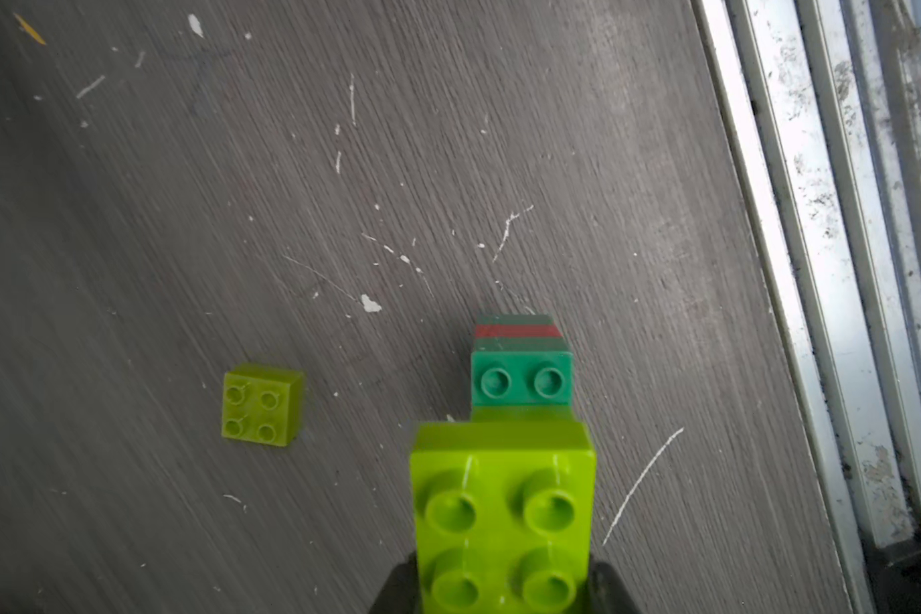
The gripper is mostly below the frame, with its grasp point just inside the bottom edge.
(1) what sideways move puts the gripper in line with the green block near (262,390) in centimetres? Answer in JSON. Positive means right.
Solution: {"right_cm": -11.4}
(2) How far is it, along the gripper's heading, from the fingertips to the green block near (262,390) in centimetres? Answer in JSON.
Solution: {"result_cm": 12.2}
